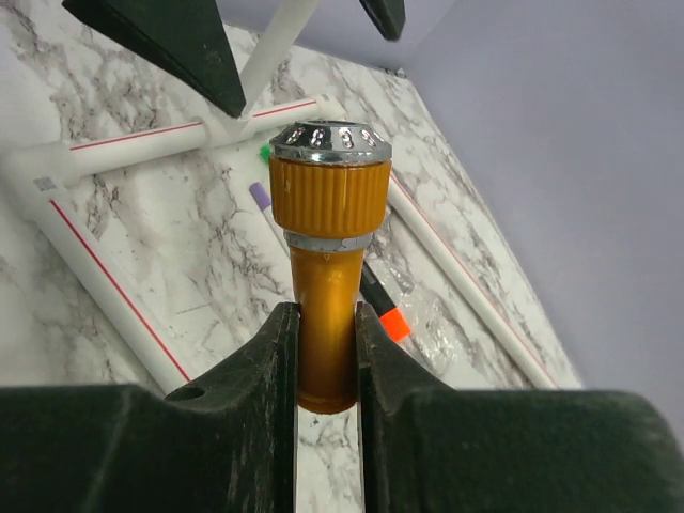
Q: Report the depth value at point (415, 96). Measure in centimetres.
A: 81.7 centimetres.
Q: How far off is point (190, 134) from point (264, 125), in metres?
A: 0.102 metres.
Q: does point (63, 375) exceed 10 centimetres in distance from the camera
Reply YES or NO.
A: YES.
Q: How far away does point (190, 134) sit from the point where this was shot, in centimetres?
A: 39.8 centimetres.
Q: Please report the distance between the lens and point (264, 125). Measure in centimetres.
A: 47.7 centimetres.
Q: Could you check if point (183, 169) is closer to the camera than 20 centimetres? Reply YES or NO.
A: NO.
